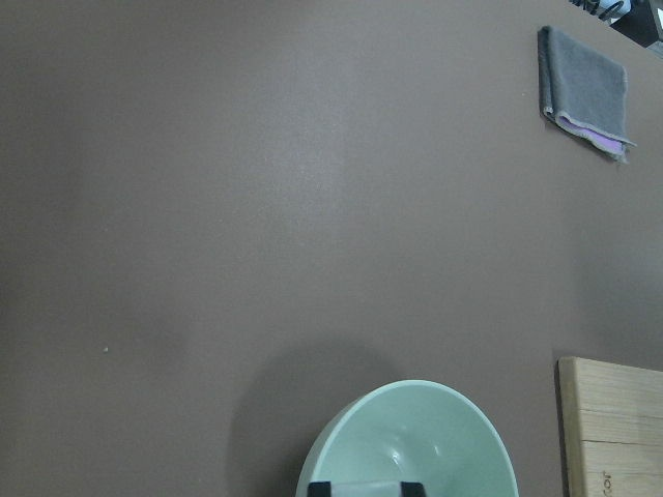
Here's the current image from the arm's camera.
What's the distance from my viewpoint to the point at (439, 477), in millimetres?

302

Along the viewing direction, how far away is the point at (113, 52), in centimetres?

30

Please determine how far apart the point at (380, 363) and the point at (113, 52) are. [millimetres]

263

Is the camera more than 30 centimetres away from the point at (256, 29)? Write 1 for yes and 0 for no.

1

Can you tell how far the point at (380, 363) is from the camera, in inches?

13

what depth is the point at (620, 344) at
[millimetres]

441

